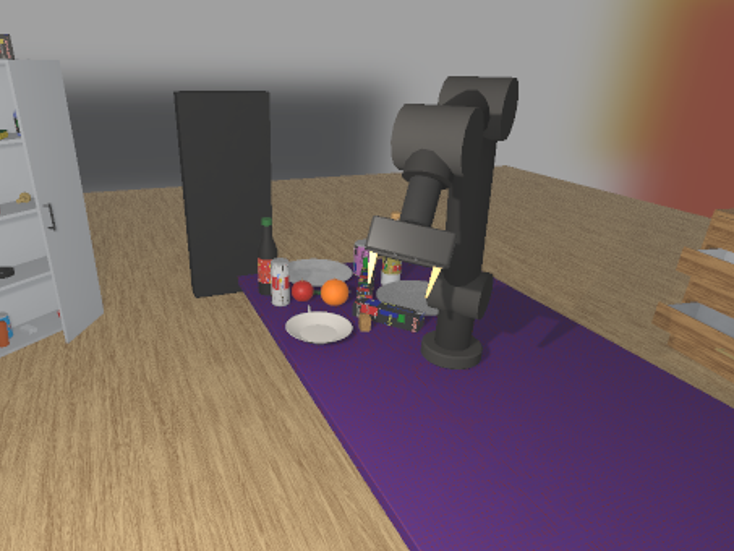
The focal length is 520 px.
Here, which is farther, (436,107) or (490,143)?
(490,143)

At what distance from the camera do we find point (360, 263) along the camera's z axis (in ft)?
5.58

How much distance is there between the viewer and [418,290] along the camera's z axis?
162.7 cm

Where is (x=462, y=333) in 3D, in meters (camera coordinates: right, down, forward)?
(0.218, 0.134, 1.215)

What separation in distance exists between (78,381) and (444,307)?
1681mm

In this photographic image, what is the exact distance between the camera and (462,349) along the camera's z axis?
48.52 inches

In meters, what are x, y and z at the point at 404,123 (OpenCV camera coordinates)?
(0.058, -0.241, 0.855)

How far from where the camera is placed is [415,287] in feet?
5.38

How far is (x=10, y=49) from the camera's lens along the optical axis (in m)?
2.05

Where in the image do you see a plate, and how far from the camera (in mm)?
(318, 328), 1358 mm

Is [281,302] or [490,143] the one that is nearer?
[490,143]

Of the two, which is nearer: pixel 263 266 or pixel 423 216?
pixel 423 216

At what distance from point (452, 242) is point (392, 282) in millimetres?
797

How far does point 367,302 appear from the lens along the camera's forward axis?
1.44 metres

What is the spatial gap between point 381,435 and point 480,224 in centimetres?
46.9

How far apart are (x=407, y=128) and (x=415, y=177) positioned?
0.253 feet

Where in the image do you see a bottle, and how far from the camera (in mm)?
(266, 256), 1495 mm

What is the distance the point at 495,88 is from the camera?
3.133ft

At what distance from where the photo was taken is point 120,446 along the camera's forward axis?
1.71 metres
